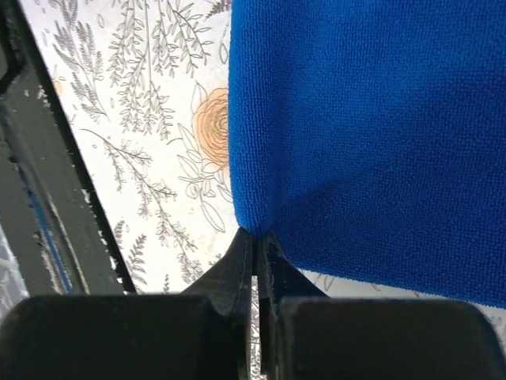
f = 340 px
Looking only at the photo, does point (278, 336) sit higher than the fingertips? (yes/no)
No

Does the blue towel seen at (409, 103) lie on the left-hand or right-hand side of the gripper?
right

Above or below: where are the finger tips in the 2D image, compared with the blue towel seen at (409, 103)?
Below

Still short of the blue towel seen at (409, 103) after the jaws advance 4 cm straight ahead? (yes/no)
No

